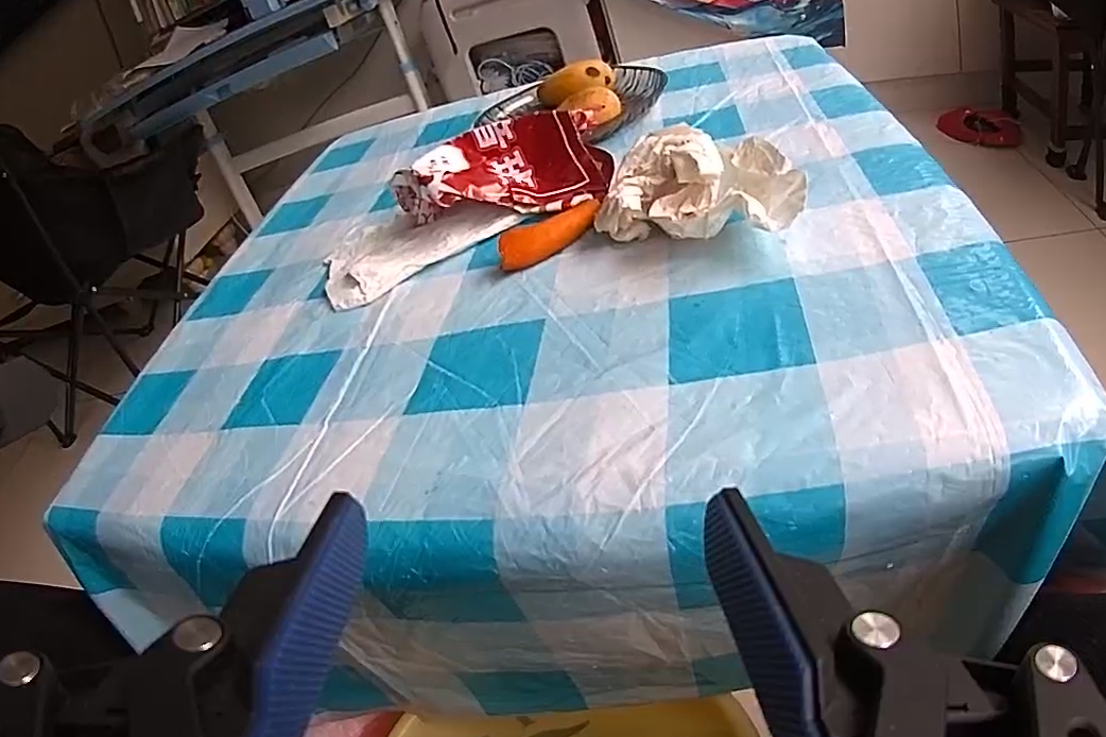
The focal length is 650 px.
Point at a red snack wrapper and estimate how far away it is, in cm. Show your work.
Location: (526, 160)
Opposite edges: (392, 190), (603, 151)
Size in the image = sqrt((603 - 392)^2 + (190 - 151)^2) = 215 px
True size: about 13.0 cm
Depth = focal length * true size / size in the image = 650 * 13.0 / 215 = 39.3 cm
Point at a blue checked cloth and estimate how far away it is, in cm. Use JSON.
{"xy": [533, 439], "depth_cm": 23.3}
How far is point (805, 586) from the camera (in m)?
0.083
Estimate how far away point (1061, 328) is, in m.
0.182
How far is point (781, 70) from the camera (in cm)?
45.7
